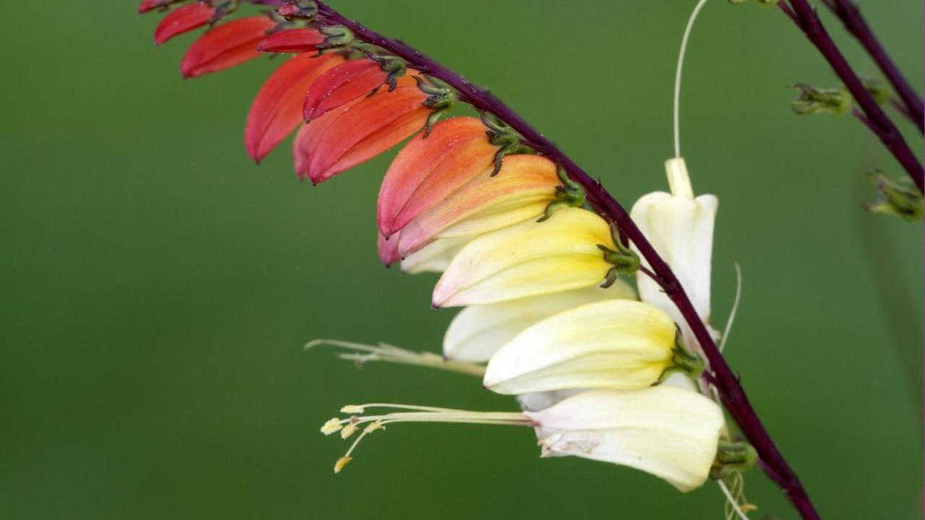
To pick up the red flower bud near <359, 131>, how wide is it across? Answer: 0.5 cm
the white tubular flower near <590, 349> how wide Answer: 0.8 cm
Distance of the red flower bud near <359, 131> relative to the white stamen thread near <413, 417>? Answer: 3.0 cm
